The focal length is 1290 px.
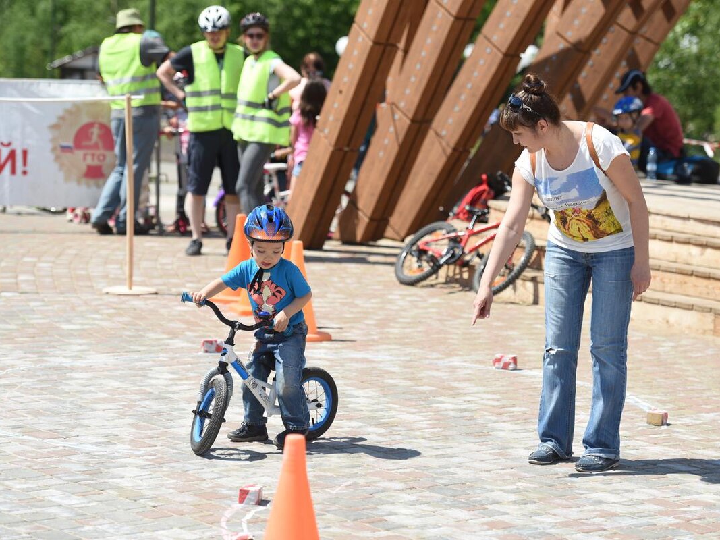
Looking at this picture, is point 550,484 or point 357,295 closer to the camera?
point 550,484

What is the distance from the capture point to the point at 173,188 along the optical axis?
2436 cm

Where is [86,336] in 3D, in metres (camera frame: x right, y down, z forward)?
(-1.94, 0.47, 9.17)

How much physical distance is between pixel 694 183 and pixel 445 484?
13205mm

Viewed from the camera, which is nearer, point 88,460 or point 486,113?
point 88,460

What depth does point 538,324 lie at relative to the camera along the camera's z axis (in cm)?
1061

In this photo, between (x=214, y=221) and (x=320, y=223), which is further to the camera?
(x=214, y=221)

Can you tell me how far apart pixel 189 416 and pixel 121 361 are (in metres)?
1.57

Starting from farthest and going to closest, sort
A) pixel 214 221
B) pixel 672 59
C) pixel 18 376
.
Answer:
pixel 672 59 → pixel 214 221 → pixel 18 376

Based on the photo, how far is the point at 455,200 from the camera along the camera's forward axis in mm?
15498

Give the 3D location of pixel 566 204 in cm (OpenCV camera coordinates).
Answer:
(97, -31, 608)

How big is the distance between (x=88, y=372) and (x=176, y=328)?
1789 mm

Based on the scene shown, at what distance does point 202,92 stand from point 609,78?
18.8 ft

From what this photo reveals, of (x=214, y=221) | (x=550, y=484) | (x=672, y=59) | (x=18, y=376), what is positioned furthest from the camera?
(x=672, y=59)

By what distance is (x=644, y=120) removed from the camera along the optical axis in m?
16.8

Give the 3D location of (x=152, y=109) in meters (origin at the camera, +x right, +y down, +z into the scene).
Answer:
(-2.42, -1.87, 15.02)

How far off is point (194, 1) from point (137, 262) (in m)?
40.0

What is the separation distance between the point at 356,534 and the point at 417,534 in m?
0.24

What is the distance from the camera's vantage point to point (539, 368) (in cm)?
868

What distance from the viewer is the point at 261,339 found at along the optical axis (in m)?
6.45

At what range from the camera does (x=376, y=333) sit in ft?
32.1

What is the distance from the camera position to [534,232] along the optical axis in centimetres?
1309

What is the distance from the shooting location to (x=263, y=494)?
545cm
